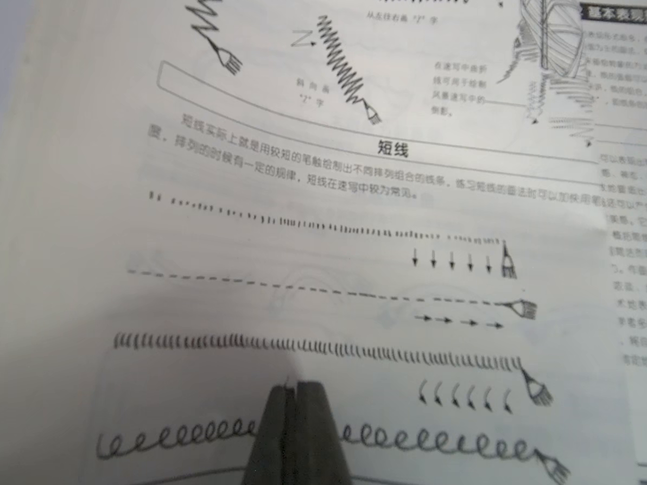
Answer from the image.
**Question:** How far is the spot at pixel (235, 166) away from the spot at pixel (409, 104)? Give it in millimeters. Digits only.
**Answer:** 60

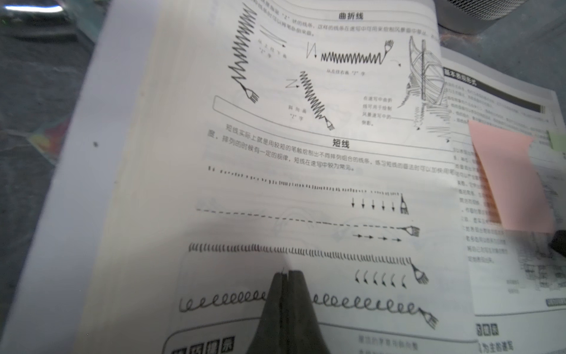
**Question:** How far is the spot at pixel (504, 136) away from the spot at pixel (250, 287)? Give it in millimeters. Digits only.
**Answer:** 218

